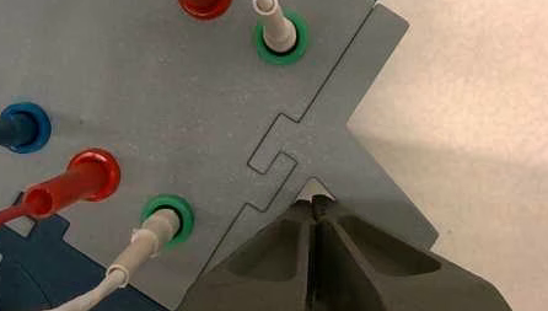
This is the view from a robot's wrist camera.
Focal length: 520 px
Kindly provide the distance between the point at (300, 183) and the point at (457, 143). (in millimetres) 106
Looking at this photo, what's the depth of the point at (425, 74), in millimetres? 210
Assess if the point at (397, 282) is at a larger distance from the camera than the point at (457, 143). No.
Camera-wise, the point at (388, 113) or the point at (81, 59), which is closer? point at (81, 59)
